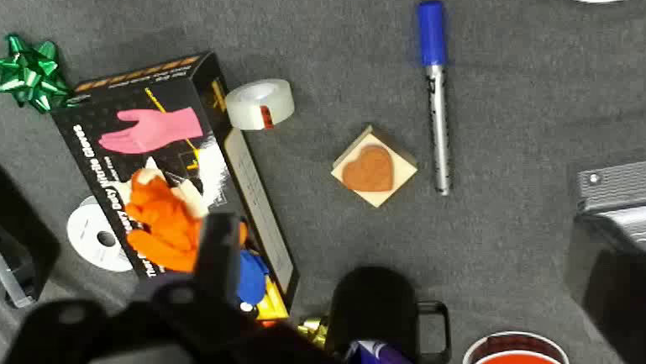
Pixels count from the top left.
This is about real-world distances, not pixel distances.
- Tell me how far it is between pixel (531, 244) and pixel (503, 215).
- Estimated: 3.9 centimetres.
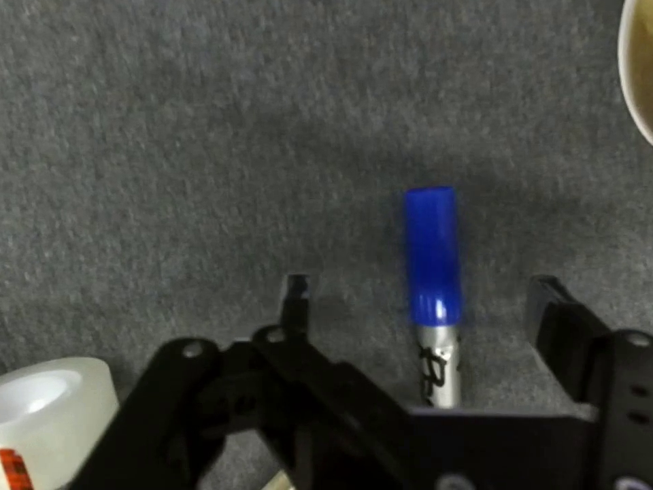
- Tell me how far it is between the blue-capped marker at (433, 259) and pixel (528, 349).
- Estimated: 5.9 centimetres.
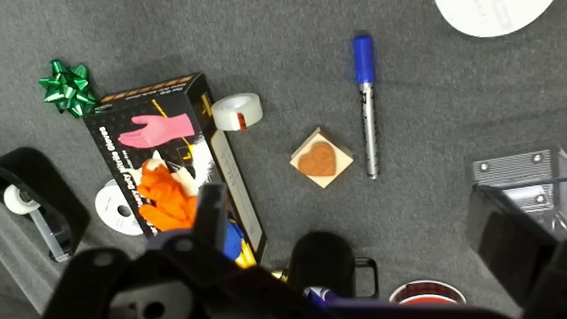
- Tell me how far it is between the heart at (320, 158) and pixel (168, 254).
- Estimated: 41.0 centimetres.
